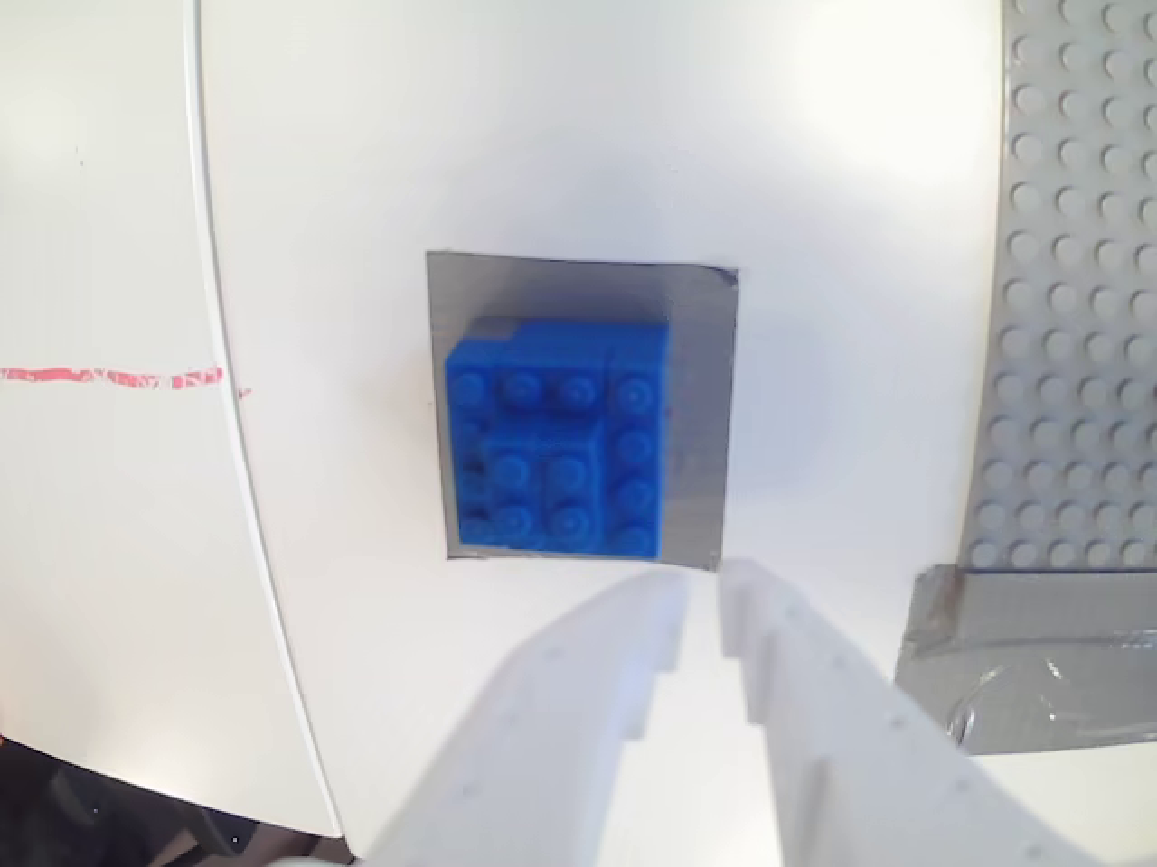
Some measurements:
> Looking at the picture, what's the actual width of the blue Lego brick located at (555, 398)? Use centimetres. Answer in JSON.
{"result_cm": 3.2}
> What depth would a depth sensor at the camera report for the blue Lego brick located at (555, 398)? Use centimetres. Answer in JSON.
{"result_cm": 14.6}
